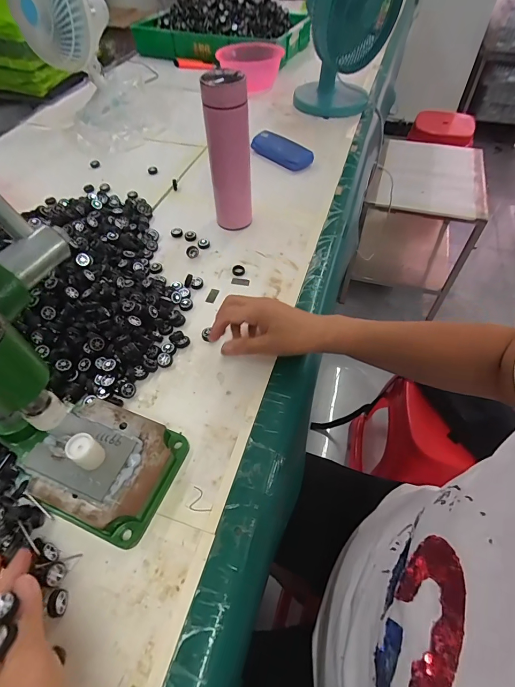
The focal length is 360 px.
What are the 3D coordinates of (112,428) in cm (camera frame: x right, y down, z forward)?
(-15.4, 9.1, 37.8)

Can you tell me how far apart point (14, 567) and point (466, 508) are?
13.64 inches

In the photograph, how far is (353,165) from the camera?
2.517 ft

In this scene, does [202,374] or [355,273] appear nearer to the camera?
[202,374]

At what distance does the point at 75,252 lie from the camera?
1.656ft

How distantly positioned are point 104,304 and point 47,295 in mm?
73

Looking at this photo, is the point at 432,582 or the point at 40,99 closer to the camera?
the point at 432,582

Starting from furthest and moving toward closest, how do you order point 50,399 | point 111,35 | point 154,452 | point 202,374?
point 111,35, point 202,374, point 154,452, point 50,399

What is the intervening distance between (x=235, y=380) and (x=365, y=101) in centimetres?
90.8

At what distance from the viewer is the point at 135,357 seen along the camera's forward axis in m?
0.452

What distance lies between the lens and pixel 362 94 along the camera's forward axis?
952mm

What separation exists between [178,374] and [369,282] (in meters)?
1.201

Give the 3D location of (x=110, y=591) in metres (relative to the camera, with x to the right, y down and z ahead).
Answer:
(-0.131, 0.221, 0.317)

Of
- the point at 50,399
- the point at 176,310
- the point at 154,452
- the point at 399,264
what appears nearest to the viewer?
the point at 50,399

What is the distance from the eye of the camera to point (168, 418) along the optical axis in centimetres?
41.6

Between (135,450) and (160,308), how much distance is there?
0.203 m

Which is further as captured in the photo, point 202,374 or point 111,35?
point 111,35

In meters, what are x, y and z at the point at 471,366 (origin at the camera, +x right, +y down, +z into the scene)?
(0.231, 0.025, 0.383)

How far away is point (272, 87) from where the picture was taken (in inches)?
38.82

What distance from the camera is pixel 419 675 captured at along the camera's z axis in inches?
8.13

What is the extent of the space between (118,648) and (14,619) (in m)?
0.092

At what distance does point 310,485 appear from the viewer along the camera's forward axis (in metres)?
0.551

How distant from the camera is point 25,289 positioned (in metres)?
0.231
